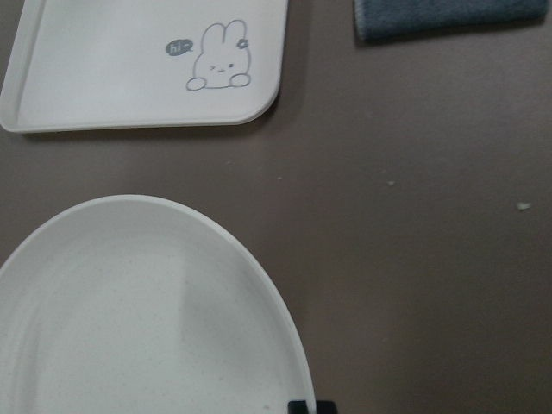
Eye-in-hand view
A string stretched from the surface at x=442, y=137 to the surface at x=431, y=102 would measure 0.026 metres.
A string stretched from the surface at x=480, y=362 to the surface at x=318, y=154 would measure 0.165 metres.
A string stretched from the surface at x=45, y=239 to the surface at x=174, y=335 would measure 0.084 metres.
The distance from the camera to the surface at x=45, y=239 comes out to 0.206 metres.
